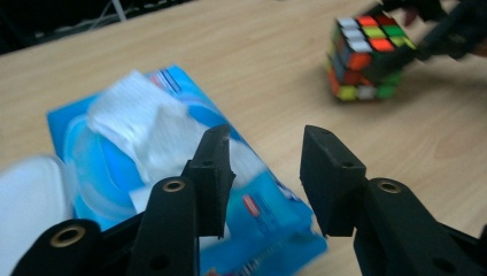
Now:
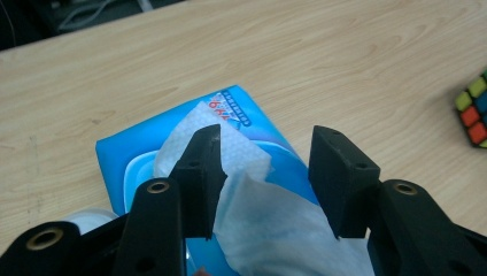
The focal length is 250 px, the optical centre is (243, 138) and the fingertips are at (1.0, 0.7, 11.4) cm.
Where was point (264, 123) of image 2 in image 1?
[194, 90]
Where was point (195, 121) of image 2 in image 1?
[130, 86]
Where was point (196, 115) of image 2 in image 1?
[131, 81]
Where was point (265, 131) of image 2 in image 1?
[194, 95]
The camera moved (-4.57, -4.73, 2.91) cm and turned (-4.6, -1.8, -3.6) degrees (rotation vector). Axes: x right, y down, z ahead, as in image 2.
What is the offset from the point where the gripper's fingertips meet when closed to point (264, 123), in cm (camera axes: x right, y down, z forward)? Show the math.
Same point in image 1: (194, 90)
Lens distortion: small
With the camera's turn undone = (194, 90) rotated by (4.6, 1.8, 3.6) degrees = (205, 66)
Parallax in x = 205 − 264 = -59 px
Pixels from centre = 205 − 243 = -38 px
Depth = (focal length × move right − pixels from centre × move ahead) ÷ parallax = (250 × (-4.57) − (-38) × 2.91) ÷ (-59) = (-1142.5 − (-110.58)) ÷ (-59) = -1031.92 ÷ (-59) = 17.5 cm
Right of the camera = (x − centre x) × depth ÷ focal length = (264 − 243) × 17.5 ÷ 250 = 1.5 cm
Down from the camera = (y − centre y) × depth ÷ focal length = (123 − 138) × 17.5 ÷ 250 = -1.1 cm
From the fingertips = (right, down, depth) − fingertips = (1.5, -1.1, 17.5) − (1.0, 0.7, 11.4) = (0.5, -1.8, 6.1) cm
Would the fingertips close on that exact spot? no
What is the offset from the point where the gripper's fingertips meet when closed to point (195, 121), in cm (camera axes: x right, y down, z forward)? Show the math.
Same point in image 1: (130, 86)
Lens distortion: small
With the camera's turn undone = (130, 86) rotated by (4.6, 1.8, 3.6) degrees = (141, 59)
Parallax in y = 59 − 121 = -62 px
Pixels from centre = 59 − 138 = -79 px
Depth = (focal length × move down − pixels from centre × move ahead) ÷ parallax = (250 × (-4.73) − (-79) × 2.91) ÷ (-62) = (-1182.5 − (-229.89)) ÷ (-62) = -952.61 ÷ (-62) = 15.4 cm
Right of the camera = (x − centre x) × depth ÷ focal length = (195 − 243) × 15.4 ÷ 250 = -3.0 cm
Down from the camera = (y − centre y) × depth ÷ focal length = (121 − 138) × 15.4 ÷ 250 = -1.0 cm
From the fingertips = (right, down, depth) − fingertips = (-3.0, -1.0, 15.4) − (1.0, 0.7, 11.4) = (-4.0, -1.7, 4.0) cm
Would the fingertips close on that exact spot? no
